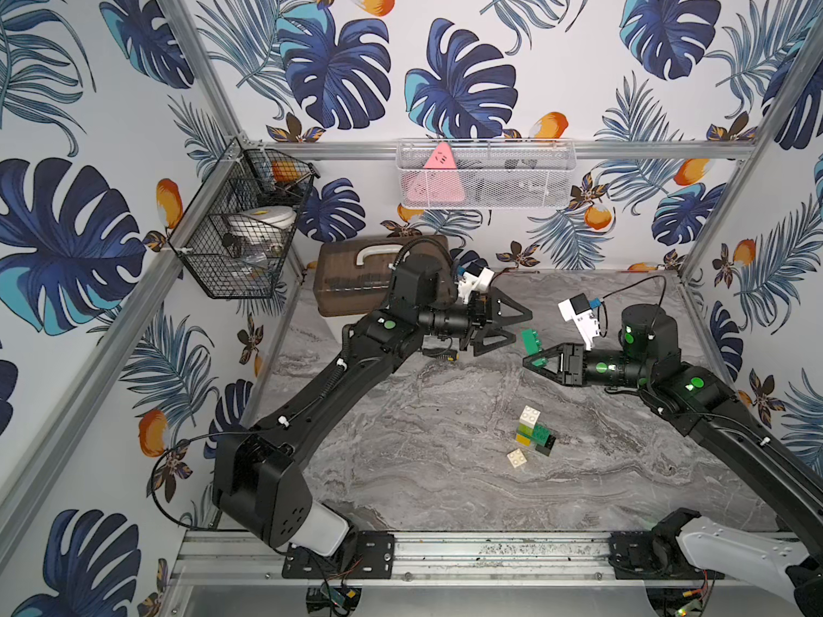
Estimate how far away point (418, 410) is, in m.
0.95
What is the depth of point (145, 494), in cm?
68.5
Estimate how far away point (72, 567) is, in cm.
55.3
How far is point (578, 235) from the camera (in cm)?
117.3
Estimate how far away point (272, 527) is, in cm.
43.0
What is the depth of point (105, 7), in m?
0.62
